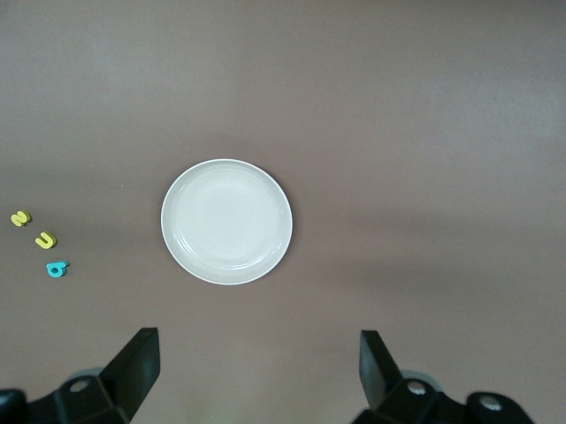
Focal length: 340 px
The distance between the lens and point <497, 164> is 521 mm.
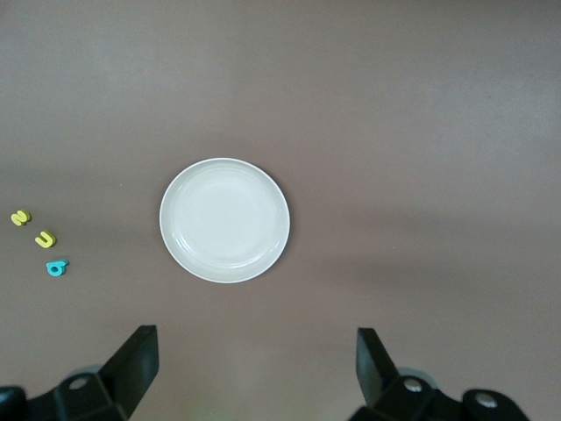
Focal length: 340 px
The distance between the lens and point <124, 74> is 493 mm.
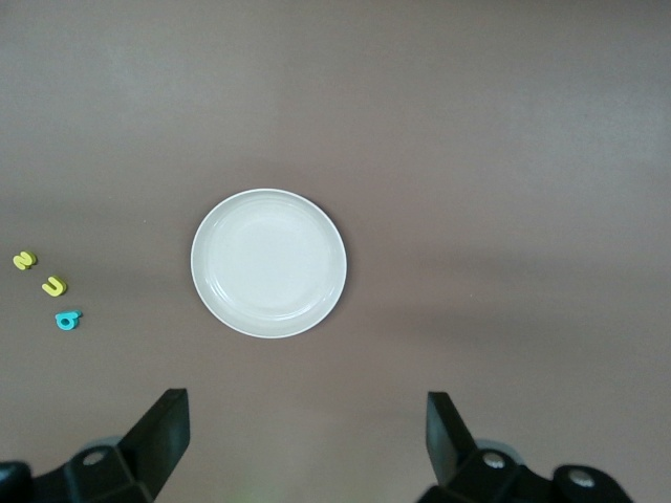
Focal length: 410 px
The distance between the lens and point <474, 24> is 474 mm.
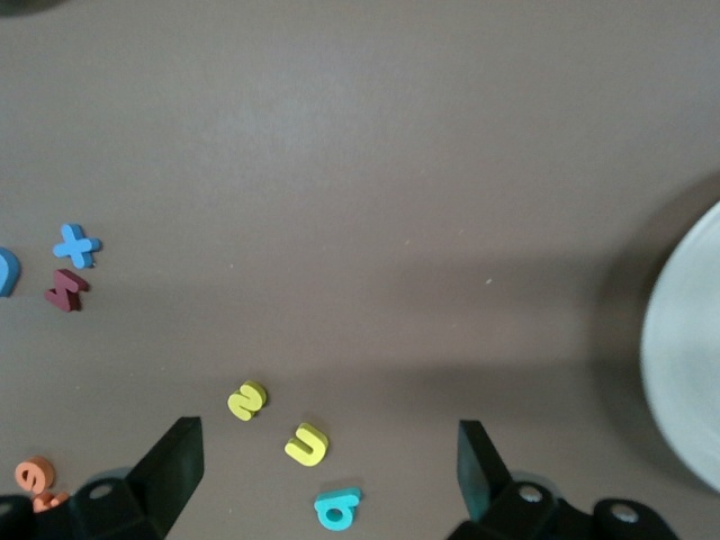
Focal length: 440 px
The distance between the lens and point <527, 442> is 268 mm.
